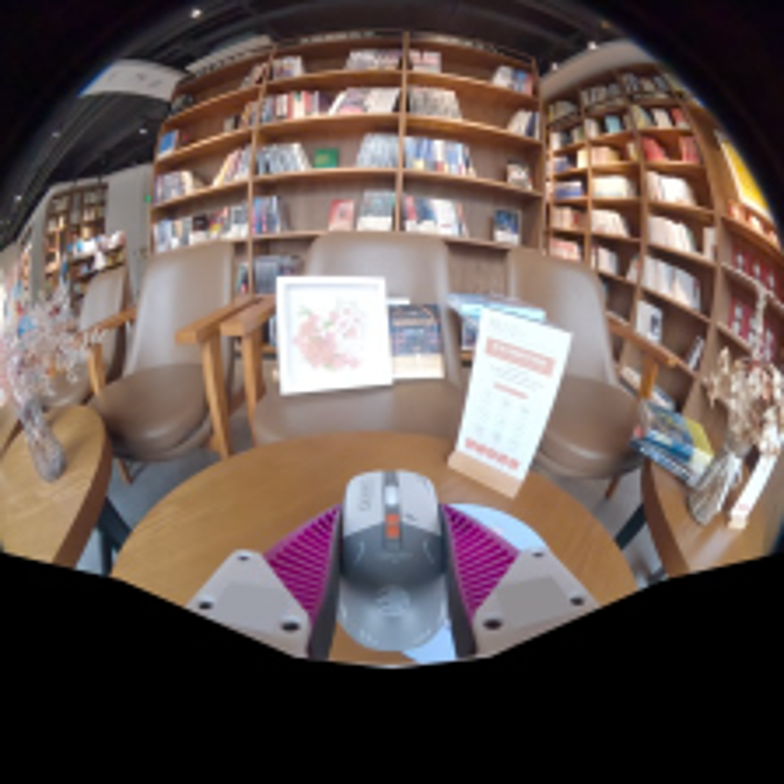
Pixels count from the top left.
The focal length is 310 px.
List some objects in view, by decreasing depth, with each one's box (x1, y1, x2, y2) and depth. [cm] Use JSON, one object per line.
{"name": "book", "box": [329, 200, 354, 231], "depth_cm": 167.0}
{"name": "book", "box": [494, 210, 522, 245], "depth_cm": 158.1}
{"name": "book", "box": [357, 192, 396, 231], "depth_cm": 147.7}
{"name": "brown leather armchair", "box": [220, 231, 466, 444], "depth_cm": 87.1}
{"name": "book", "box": [388, 304, 444, 378], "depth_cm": 83.7}
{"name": "white framed floral picture", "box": [276, 276, 392, 396], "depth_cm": 74.9}
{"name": "brown leather armchair", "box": [91, 245, 248, 462], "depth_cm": 71.3}
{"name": "brown leather armchair", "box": [508, 248, 676, 494], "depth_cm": 69.3}
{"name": "book", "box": [448, 294, 546, 350], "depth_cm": 63.8}
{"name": "white menu sign", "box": [448, 308, 570, 497], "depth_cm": 31.5}

